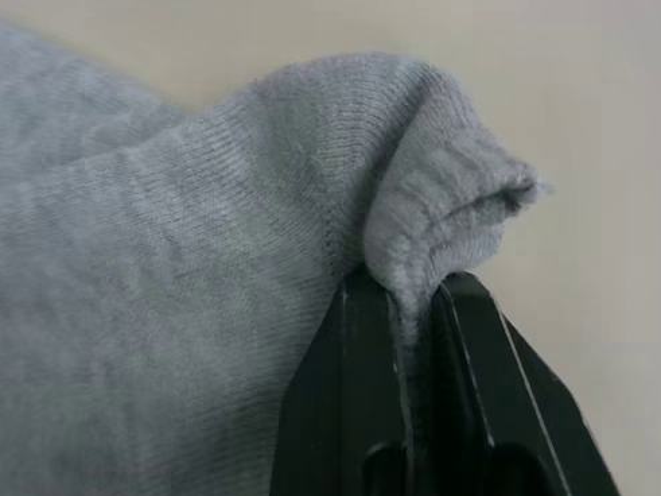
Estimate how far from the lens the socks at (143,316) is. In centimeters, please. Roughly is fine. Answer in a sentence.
The distance from the camera to the socks at (143,316) comes out to 9 cm.
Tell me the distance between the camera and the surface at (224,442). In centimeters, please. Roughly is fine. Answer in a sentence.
The distance between the lens and the surface at (224,442) is 8 cm.
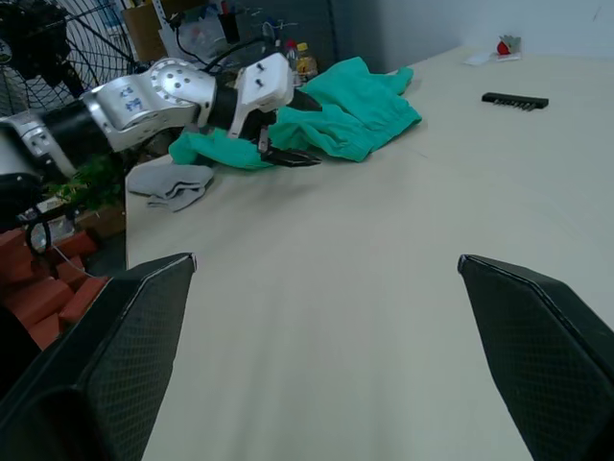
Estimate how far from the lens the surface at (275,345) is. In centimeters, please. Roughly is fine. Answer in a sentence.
The distance from the camera to the surface at (275,345) comes out to 29 cm.
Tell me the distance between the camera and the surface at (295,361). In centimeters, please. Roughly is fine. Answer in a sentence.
The distance between the lens and the surface at (295,361) is 28 cm.
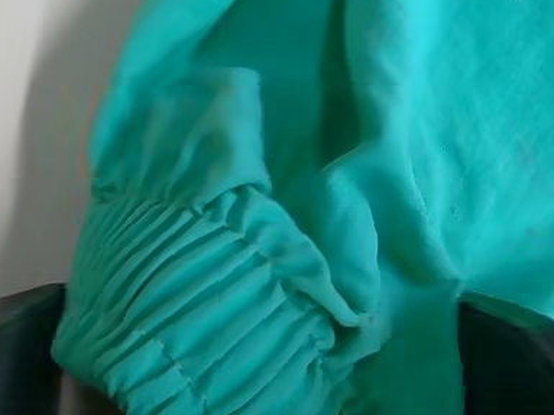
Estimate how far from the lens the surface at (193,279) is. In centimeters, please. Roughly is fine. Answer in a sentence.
The distance from the camera to the surface at (193,279) comes out to 7 cm.
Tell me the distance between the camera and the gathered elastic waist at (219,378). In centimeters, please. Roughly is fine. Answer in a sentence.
The distance between the lens and the gathered elastic waist at (219,378) is 7 cm.
